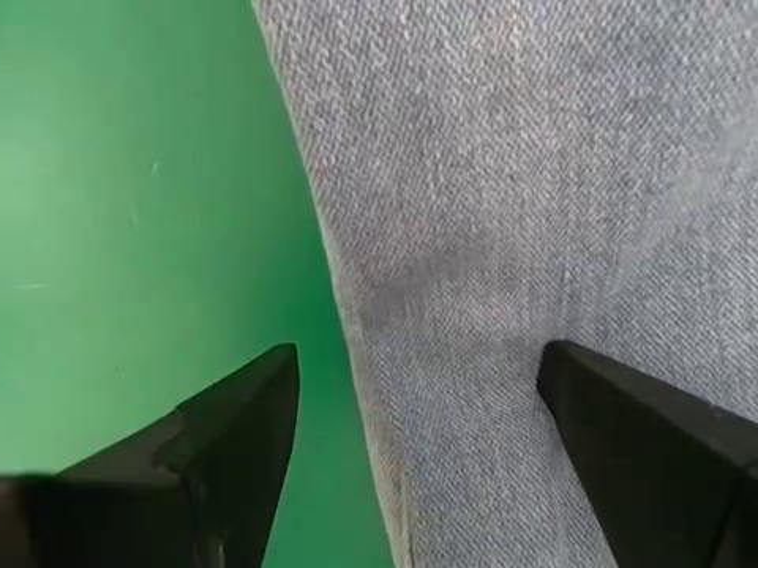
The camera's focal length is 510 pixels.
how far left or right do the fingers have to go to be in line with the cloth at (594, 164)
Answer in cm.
Right 3.0 cm
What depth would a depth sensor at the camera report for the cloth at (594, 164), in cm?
9.5 cm
